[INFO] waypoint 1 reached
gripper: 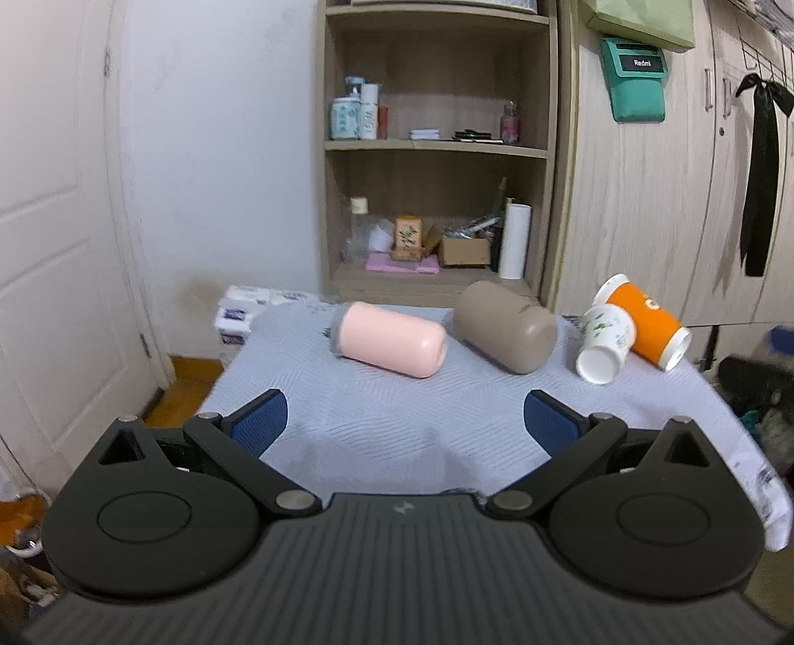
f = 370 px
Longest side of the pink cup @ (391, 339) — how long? 124 millimetres
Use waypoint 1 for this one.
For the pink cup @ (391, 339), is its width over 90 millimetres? no
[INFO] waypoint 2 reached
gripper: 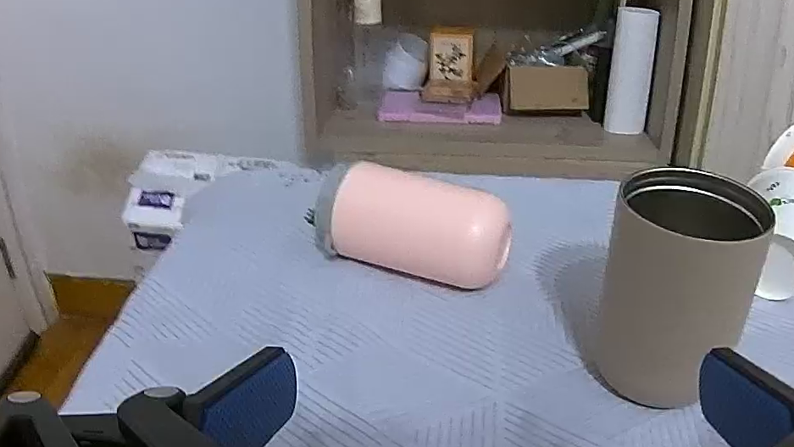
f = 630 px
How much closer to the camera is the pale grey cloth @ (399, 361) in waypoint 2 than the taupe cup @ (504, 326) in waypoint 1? 50 millimetres
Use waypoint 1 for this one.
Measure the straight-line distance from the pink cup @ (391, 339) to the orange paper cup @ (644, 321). 320 millimetres
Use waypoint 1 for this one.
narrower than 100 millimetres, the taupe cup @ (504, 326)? yes
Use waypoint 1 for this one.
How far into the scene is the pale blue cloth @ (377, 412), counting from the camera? 335 millimetres
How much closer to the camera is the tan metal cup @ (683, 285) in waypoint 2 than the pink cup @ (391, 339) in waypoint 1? 107 millimetres
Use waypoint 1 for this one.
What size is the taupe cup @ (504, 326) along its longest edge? 121 millimetres
